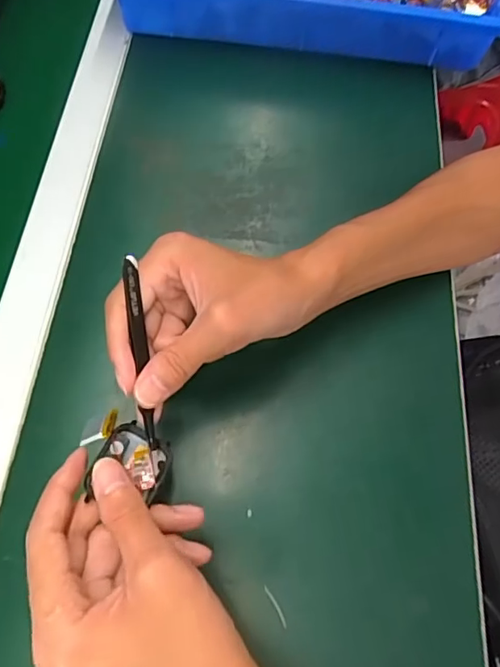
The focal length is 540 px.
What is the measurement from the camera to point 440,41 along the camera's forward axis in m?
0.47

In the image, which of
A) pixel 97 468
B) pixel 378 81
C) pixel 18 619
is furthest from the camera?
pixel 378 81

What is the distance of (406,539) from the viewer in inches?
13.53

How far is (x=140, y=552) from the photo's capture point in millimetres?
249

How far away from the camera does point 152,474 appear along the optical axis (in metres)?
0.29

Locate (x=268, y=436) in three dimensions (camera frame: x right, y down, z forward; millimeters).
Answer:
(12, 68, 364)

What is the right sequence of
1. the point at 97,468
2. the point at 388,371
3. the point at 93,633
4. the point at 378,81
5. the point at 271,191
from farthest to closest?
the point at 378,81, the point at 271,191, the point at 388,371, the point at 97,468, the point at 93,633

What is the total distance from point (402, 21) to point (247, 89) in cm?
14.7

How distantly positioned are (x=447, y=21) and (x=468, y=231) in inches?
8.34

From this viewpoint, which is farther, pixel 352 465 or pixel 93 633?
pixel 352 465

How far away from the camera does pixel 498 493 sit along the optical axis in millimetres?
408

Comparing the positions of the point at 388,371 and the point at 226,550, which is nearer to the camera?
the point at 226,550

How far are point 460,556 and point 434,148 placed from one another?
321mm

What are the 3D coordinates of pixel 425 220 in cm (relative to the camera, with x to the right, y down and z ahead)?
(12.0, -7.8, 36.4)

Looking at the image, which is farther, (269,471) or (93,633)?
(269,471)

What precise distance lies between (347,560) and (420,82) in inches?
16.56

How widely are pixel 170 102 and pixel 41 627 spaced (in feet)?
1.34

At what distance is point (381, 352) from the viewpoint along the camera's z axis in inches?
15.36

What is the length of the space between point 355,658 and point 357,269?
0.745 ft

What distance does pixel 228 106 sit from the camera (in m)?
0.47

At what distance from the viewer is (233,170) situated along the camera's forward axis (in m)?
0.45

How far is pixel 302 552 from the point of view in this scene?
0.34m

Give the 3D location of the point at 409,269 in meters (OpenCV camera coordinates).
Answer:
(0.113, -0.046, 0.380)
